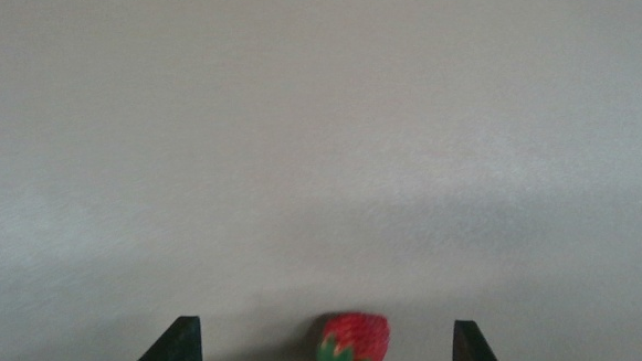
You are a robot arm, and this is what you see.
Relative to the jaws, the side-to-side position of the strawberry located at (354, 349) is 1 cm to the right.
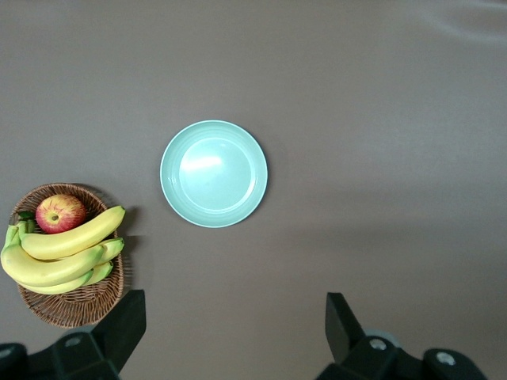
Relative to the jaws, the side-to-side position of the pale green plate located at (215, 175) is 7 cm to the left.
